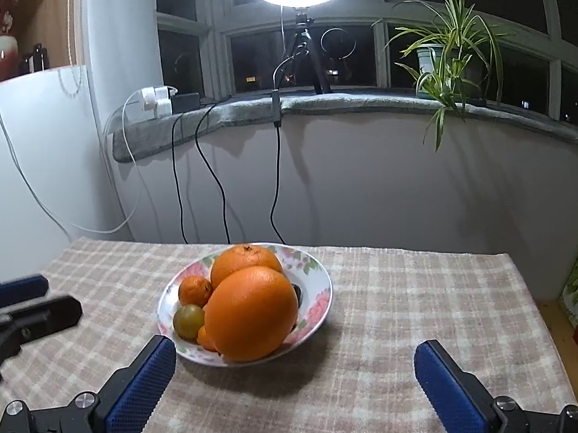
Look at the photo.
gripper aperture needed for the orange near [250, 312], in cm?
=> 7.1cm
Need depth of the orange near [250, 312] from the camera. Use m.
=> 0.197m
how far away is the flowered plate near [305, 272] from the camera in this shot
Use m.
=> 0.318m
